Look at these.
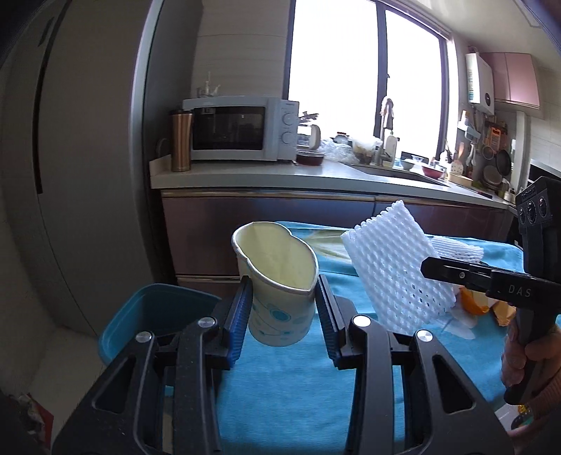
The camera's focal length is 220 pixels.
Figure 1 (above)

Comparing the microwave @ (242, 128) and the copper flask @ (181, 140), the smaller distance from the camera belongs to the copper flask.
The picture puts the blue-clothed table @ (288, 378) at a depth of 0.177m.
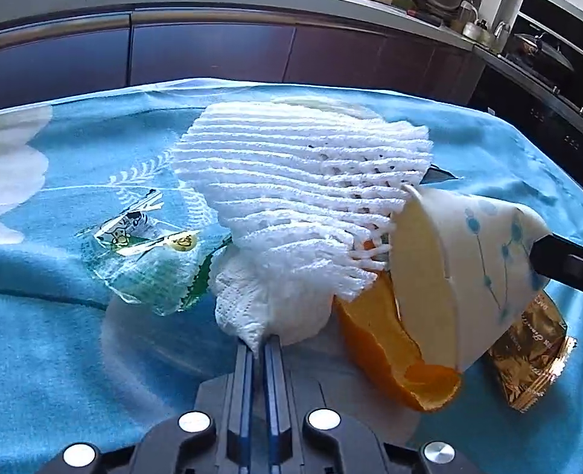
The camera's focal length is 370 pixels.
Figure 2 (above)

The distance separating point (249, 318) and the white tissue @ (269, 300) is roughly 0.009m.
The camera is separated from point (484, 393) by 0.167m.
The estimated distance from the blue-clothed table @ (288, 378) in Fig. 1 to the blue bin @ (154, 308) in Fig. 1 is 0.302m.
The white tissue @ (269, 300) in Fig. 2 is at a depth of 0.124m.
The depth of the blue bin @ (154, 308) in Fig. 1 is 0.343m.
